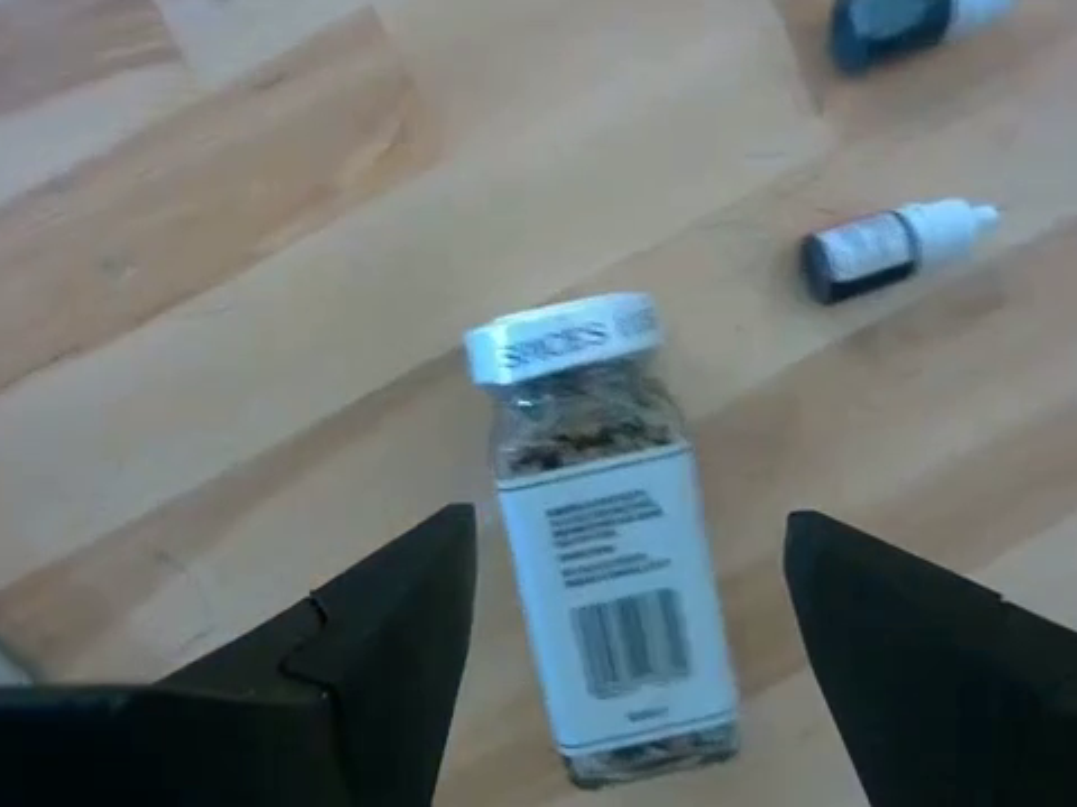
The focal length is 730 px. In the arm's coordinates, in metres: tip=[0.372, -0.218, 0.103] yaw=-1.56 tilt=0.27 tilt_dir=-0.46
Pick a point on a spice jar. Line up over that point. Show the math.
Spice jar: pixel (595, 559)
Going straight down, the gripper lands at: (590, 478)
Gap right in the image ~ 0.001 m
Gap up in the image ~ -0.018 m
Image right, in the arm's axes = (cos(yaw), sin(yaw)) = (cos(-1.56), sin(-1.56)) = (0.011, -1.000)
Image up, in the arm's axes = (-sin(yaw), cos(yaw)) = (1.000, 0.011)
Move = gap right * image right + gap up * image up = 0.001 * (0.011, -1.000) + (-0.018) * (1.000, 0.011) = (-0.018, -0.001) m
New position = tip + move = (0.372, -0.218) + (-0.018, -0.001) = (0.354, -0.219) m
Distance to move = sqrt((-0.018)**2 + (-0.001)**2) = 0.018 m
Lined up before moving (within 0.02 m)? 0.018 < 0.02, so yes
